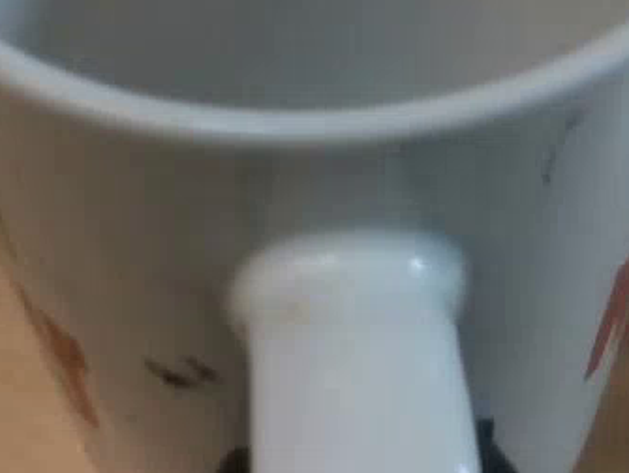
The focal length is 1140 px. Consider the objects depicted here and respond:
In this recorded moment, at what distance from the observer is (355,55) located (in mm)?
166

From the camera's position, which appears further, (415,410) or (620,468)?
(620,468)

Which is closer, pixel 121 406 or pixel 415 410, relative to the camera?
pixel 415 410

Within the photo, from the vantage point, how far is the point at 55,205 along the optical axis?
101 mm

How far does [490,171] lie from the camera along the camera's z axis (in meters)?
0.094

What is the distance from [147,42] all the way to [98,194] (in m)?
0.065

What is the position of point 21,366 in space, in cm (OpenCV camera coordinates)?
(-7.3, 3.3, 28.8)

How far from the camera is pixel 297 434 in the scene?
0.084 m

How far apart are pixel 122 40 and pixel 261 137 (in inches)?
2.87

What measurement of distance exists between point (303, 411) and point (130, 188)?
23mm

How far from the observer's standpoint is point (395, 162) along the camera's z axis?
3.51 inches

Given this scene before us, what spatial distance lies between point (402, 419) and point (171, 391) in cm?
3.7

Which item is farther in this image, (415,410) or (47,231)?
(47,231)

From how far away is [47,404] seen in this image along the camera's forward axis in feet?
0.923

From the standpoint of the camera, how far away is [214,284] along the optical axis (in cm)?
9.9

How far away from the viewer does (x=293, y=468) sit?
81mm

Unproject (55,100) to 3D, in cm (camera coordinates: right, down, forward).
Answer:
(-2.0, -1.0, 9.0)

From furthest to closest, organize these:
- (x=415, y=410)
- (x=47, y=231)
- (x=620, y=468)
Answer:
(x=620, y=468) > (x=47, y=231) > (x=415, y=410)

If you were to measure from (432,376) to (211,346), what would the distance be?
26 mm

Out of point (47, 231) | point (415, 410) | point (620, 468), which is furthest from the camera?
point (620, 468)

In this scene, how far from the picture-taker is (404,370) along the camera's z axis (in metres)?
0.087

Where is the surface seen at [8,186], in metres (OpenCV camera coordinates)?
(-0.028, -0.004, 0.105)

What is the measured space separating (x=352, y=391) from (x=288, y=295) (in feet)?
0.037
